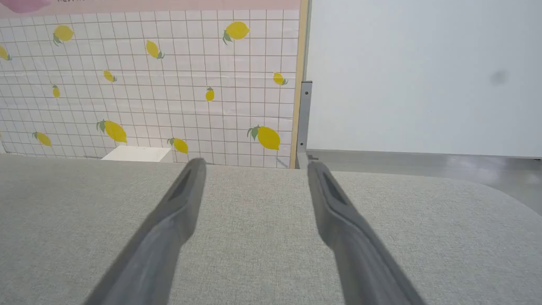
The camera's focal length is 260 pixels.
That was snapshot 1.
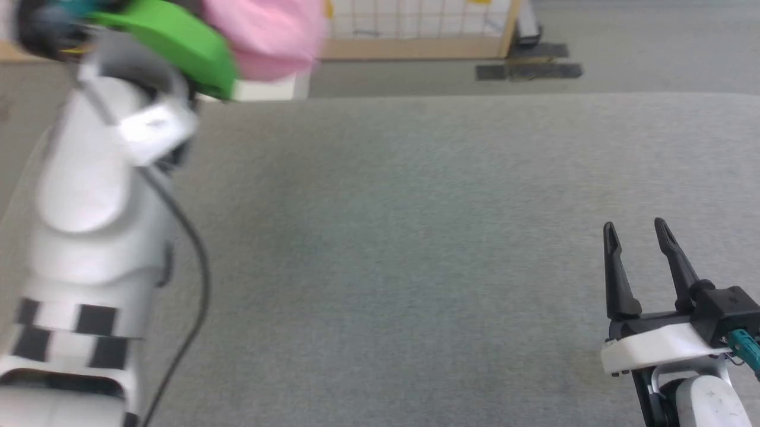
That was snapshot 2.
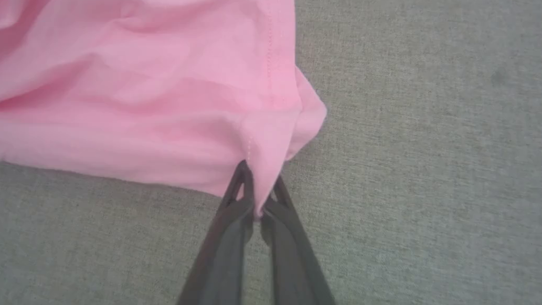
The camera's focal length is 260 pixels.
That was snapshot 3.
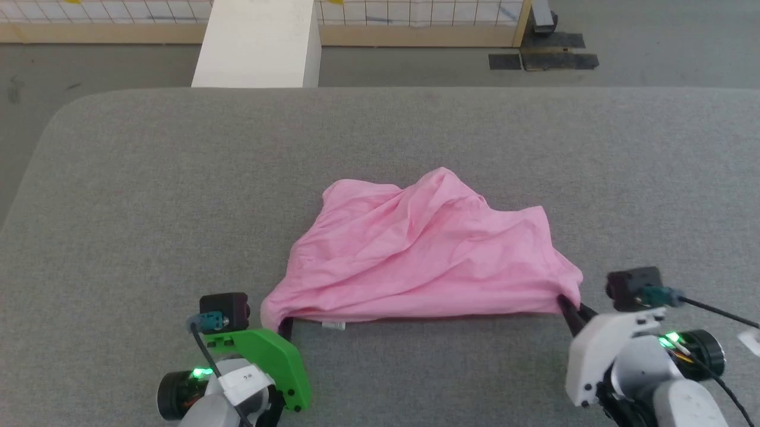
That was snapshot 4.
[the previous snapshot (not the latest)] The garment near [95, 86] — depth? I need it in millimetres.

139

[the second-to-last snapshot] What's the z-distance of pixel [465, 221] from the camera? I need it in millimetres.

134

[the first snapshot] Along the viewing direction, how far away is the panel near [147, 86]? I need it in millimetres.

860

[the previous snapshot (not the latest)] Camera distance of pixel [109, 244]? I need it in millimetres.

135

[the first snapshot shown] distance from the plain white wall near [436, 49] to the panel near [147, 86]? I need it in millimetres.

998

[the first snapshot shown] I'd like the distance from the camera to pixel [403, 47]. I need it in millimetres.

911

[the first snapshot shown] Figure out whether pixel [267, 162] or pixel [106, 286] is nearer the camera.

pixel [106, 286]

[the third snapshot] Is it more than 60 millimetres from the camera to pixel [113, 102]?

Yes.

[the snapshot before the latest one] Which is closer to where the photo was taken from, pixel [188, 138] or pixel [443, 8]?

pixel [188, 138]

